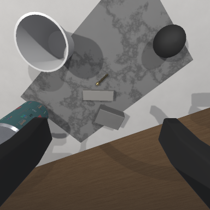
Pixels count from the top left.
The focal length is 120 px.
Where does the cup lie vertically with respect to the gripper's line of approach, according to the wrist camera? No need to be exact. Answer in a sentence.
You need 53 mm up.
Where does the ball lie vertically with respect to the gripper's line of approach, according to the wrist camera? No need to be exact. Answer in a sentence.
You need 55 mm up.
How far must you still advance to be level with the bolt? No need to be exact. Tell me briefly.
Still 218 mm.
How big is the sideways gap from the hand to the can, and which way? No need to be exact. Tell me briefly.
About 182 mm left, I think.
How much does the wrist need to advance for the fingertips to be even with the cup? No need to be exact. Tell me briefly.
207 mm along the approach axis.
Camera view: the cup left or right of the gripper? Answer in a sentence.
The answer is left.
